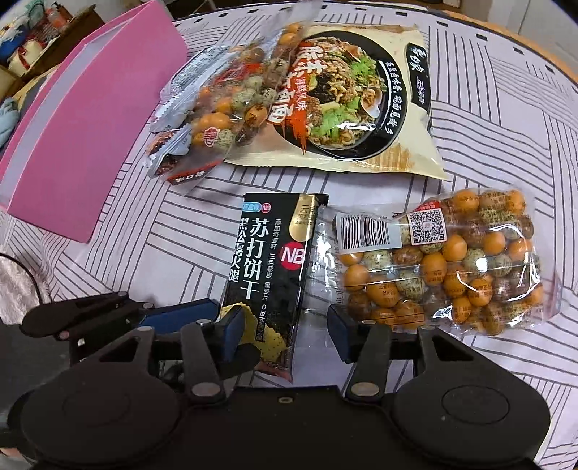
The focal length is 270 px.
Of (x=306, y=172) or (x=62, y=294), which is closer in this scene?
(x=306, y=172)

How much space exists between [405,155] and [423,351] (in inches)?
4.87

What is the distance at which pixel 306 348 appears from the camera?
6.33 inches

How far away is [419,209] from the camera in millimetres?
136

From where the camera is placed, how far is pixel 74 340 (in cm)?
11.1

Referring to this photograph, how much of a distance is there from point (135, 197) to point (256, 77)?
15.9 cm

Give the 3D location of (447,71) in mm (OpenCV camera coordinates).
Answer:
(156, -171, 178)

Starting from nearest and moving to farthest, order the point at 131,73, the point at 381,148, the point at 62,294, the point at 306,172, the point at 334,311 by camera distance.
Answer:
the point at 334,311 < the point at 381,148 < the point at 306,172 < the point at 131,73 < the point at 62,294

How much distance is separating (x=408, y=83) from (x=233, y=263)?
172 millimetres

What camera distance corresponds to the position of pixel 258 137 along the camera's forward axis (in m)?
0.17

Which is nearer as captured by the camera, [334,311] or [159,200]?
[334,311]

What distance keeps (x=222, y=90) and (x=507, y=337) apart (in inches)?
10.76

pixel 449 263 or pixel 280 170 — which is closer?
pixel 449 263

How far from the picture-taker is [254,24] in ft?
0.87

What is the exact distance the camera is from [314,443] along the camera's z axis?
0.04m

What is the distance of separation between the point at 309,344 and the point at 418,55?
0.23 metres

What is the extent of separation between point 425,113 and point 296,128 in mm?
89

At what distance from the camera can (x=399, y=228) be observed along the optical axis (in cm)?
13.8

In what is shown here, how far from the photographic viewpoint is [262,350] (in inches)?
5.89

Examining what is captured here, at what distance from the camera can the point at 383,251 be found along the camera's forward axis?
0.482 ft

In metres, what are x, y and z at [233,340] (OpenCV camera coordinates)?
(-0.022, 0.039, 0.111)

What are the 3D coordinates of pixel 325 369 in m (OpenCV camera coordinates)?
(0.026, 0.073, 0.155)

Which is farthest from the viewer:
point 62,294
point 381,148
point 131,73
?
point 62,294
